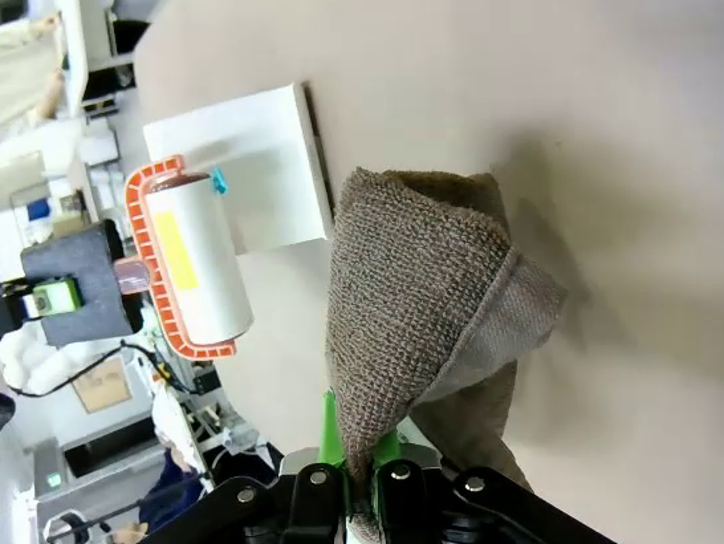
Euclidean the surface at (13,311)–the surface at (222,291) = 6.6 inches
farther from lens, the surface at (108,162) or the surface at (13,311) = the surface at (108,162)
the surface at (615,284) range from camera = 7.1 inches
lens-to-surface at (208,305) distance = 11.6 inches
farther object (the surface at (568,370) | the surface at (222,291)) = the surface at (222,291)
